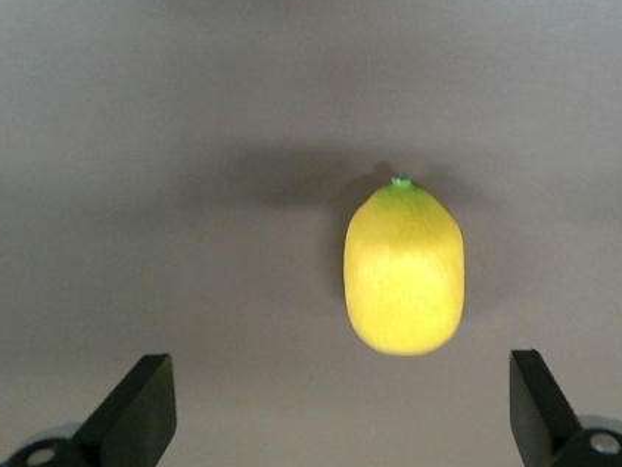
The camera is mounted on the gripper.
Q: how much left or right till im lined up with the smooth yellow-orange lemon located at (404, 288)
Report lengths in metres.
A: right 0.022
